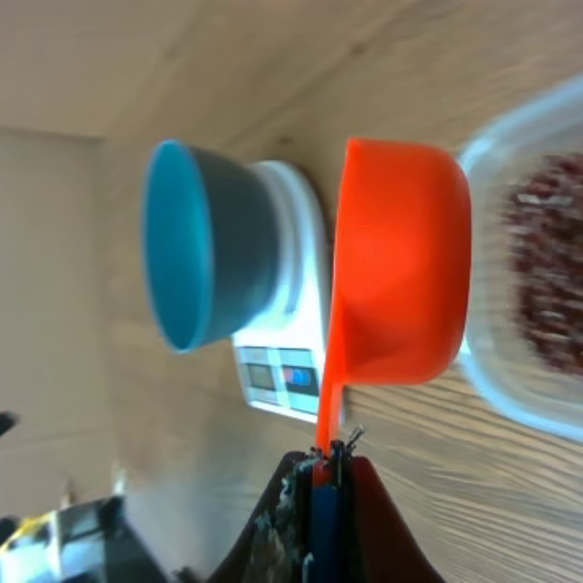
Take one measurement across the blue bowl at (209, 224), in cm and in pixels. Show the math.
Actual size ≈ 13.7 cm
Edge pixels: (209, 153), (209, 342)
Size in the image = 342 - 153 = 189 px
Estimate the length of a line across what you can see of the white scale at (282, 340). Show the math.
Actual size ≈ 21.7 cm
Edge pixels: (272, 411), (297, 171)
Size in the image = √((297 - 272)² + (411 - 171)²) = 241 px
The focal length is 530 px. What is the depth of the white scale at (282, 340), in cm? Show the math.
Depth = focal length · actual size / size in the image = 530 · 21.7 / 241 = 47.7 cm
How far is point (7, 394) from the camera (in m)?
1.019
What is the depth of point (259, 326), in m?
0.436
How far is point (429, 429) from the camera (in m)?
0.337
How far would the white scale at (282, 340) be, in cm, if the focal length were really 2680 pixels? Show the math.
Depth = focal length · actual size / size in the image = 2680 · 21.7 / 241 = 241.3 cm
